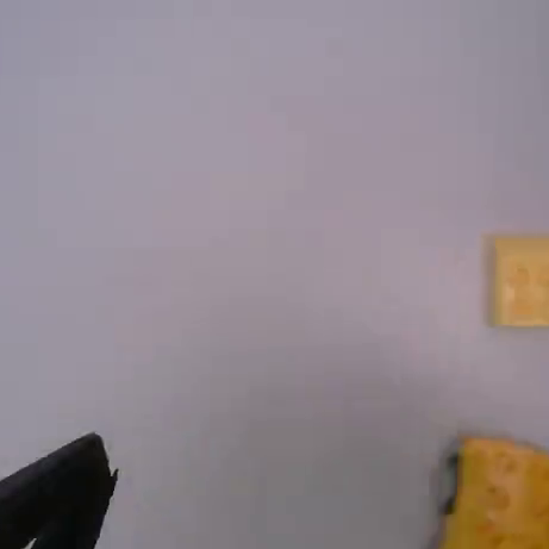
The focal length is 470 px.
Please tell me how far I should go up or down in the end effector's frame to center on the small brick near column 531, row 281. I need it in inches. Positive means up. -0.9
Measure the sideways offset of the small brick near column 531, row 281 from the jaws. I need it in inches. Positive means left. -3.7
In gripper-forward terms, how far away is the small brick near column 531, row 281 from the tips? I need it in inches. 5.2
